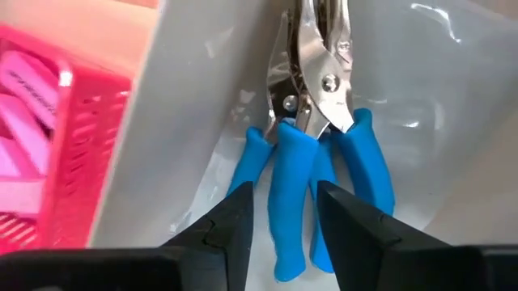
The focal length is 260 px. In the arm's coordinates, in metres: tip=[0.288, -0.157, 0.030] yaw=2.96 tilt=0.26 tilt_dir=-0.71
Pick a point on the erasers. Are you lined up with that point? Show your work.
Erasers: pixel (24, 81)
Spot straight below the gripper: (290, 188)
Gap right in the image ≈ -0.155 m
Gap up in the image ≈ 0.046 m
Image right, in the arm's axes = (cos(yaw), sin(yaw)) = (cos(2.96), sin(2.96)) = (-0.984, 0.181)
Image up, in the arm's axes = (-sin(yaw), cos(yaw)) = (-0.181, -0.984)
Move = gap right * image right + gap up * image up = -0.155 * (-0.984, 0.181) + 0.046 * (-0.181, -0.984) = (0.144, -0.073) m
New position = tip + move = (0.288, -0.157) + (0.144, -0.073) = (0.432, -0.230) m
Length of the move = sqrt(0.144^2 + (-0.073)^2) = 0.161 m
Lined up (within 0.02 m)? 0.161 >= 0.02, so no
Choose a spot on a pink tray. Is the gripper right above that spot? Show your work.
Pink tray: pixel (82, 162)
Spot straight below the gripper: (290, 188)
Gap right in the image ≈ -0.098 m
Gap up in the image ≈ 0.007 m
Image right, in the arm's axes = (cos(yaw), sin(yaw)) = (cos(2.96), sin(2.96)) = (-0.984, 0.181)
Image up, in the arm's axes = (-sin(yaw), cos(yaw)) = (-0.181, -0.984)
Move = gap right * image right + gap up * image up = -0.098 * (-0.984, 0.181) + 0.007 * (-0.181, -0.984) = (0.095, -0.025) m
New position = tip + move = (0.288, -0.157) + (0.095, -0.025) = (0.383, -0.182) m
Length of the move = sqrt(0.095^2 + (-0.025)^2) = 0.098 m
Lined up (within 0.02 m)? 0.098 >= 0.02, so no
